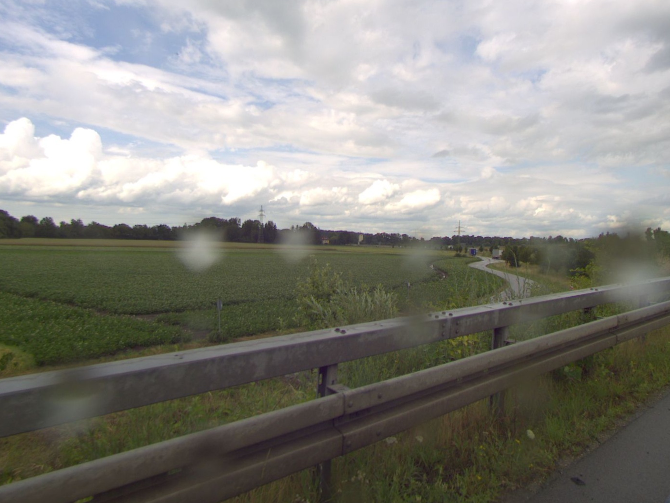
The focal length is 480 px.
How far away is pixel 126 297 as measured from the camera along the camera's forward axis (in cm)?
4323

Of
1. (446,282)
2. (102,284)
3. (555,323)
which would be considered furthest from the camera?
(446,282)

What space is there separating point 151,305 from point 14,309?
9.54 meters

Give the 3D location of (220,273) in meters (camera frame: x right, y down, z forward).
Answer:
(-18.05, 3.25, 74.88)

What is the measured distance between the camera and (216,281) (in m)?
59.9

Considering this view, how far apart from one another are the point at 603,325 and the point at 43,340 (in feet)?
82.4

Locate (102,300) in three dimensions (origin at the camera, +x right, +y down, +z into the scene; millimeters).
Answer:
(-20913, 4201, 42505)

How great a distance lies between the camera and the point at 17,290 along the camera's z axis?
155 feet

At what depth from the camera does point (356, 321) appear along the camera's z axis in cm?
3633

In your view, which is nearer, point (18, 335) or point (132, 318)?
point (18, 335)

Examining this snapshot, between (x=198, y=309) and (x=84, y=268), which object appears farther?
(x=84, y=268)

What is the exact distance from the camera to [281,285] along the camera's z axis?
59600mm

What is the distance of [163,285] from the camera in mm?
54287

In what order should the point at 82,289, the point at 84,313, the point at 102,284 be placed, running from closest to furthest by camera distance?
the point at 84,313
the point at 82,289
the point at 102,284

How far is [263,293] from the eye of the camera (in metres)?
48.9

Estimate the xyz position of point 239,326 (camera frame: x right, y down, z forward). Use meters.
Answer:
(-6.26, 4.70, 31.21)

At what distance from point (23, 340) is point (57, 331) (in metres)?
2.30

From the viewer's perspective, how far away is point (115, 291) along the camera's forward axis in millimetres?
47320

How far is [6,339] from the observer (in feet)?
80.1

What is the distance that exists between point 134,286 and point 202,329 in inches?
965

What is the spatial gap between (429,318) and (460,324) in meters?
0.94

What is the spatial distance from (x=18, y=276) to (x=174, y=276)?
62.3 feet

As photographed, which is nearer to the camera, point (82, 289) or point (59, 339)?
point (59, 339)
